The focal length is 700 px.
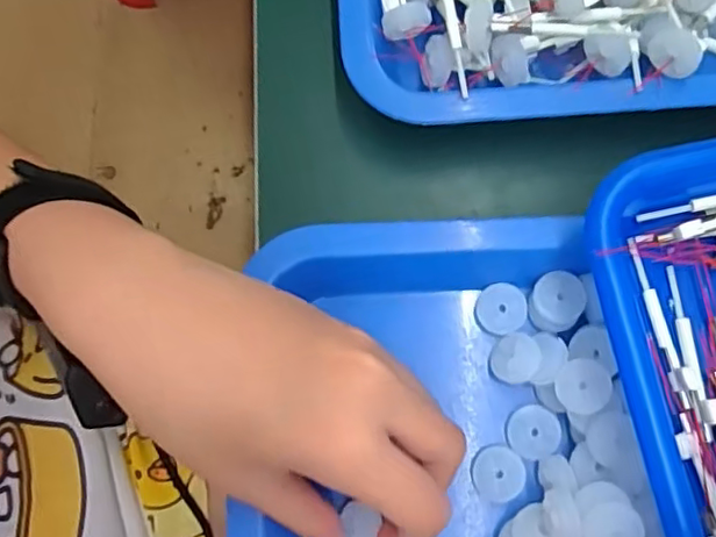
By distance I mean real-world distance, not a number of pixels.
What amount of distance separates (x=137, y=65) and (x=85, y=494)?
0.927 metres

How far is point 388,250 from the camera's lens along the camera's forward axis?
27.7 cm

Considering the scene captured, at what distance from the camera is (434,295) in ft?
0.974

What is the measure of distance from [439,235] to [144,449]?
0.280m

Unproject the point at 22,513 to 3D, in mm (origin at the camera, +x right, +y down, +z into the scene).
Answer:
(-181, 132, 391)

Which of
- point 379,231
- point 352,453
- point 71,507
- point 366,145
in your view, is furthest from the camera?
point 71,507

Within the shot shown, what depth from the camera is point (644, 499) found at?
0.255 m

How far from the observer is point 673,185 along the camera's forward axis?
24.7 cm

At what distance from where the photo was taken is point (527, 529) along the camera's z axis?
26.6cm

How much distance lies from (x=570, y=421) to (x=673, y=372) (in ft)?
0.157

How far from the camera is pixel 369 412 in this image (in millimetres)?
219

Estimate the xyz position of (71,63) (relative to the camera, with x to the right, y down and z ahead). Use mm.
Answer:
(-484, -348, 1220)

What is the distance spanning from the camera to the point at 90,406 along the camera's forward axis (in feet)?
0.936

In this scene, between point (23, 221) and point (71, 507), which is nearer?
point (23, 221)

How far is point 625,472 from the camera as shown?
10.07 inches

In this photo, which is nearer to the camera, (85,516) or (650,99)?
(650,99)

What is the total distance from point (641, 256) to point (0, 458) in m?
0.340

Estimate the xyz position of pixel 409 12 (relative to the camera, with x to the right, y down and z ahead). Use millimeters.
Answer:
(22, -107, 291)

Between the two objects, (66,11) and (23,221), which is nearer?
(23,221)

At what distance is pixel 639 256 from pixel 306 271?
128mm

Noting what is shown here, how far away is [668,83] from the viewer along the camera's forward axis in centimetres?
27.9

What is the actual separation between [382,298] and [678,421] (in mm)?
125

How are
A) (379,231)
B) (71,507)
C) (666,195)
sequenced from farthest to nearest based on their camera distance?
(71,507), (379,231), (666,195)
